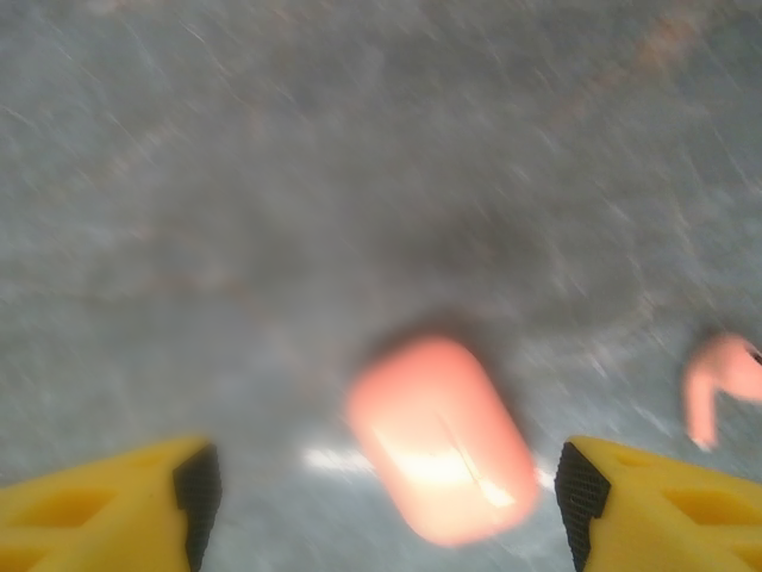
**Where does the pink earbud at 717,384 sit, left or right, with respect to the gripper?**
Right.

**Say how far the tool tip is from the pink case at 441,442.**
Roughly 0.045 metres.

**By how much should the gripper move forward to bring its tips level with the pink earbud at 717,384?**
Roughly 0.033 metres.

